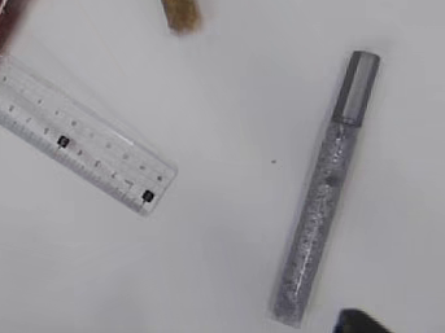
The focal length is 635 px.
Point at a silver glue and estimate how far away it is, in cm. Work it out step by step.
Position in the image: (326, 188)
Edges: (283, 321), (366, 51)
Span in the image = sqrt((366 - 283)^2 + (321 - 51)^2) = 282 px
Real span: about 12.8 cm
Depth = focal length * real span / span in the image = 635 * 12.8 / 282 = 28.8 cm
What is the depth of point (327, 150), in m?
0.29
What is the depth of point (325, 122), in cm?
29.6
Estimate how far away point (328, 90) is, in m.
0.29
